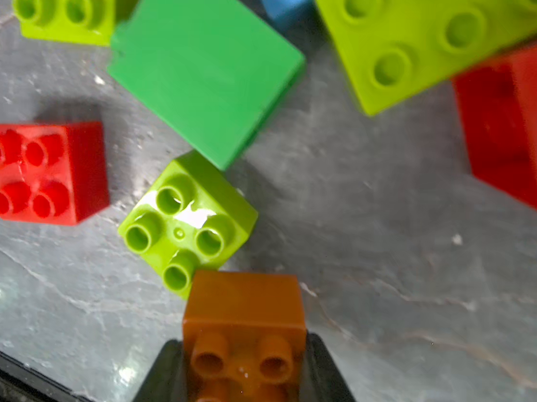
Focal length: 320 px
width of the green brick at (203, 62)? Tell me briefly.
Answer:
Something like 40 mm.
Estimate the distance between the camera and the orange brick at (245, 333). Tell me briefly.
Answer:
It's 82 mm away.
